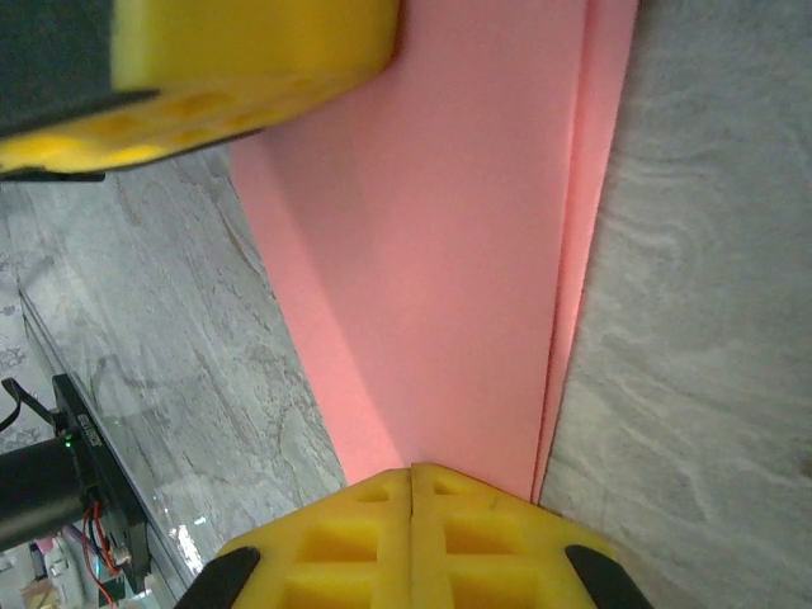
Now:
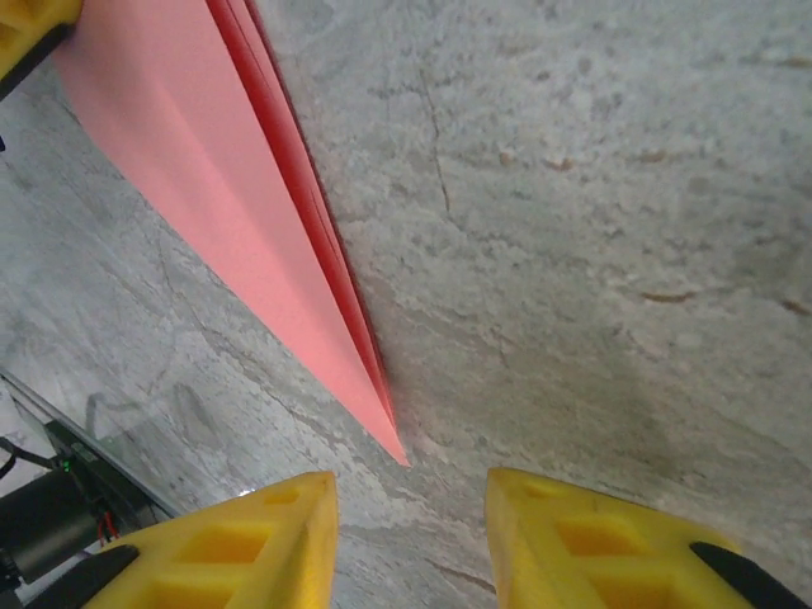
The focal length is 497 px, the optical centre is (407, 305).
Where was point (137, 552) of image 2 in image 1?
on the gripper
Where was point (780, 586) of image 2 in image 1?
on the gripper
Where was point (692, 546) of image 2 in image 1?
on the gripper
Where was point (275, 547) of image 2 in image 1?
on the gripper
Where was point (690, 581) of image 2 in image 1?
on the gripper
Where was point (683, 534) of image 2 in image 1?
on the gripper
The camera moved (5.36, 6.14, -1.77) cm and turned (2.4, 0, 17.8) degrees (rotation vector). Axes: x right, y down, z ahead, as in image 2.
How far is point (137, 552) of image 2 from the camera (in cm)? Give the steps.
In image 1: it moves with the camera, so can't triangulate
Depth ≈ 6.3 cm
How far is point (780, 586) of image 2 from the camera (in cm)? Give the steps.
In image 1: it moves with the camera, so can't triangulate
Depth ≈ 5.4 cm
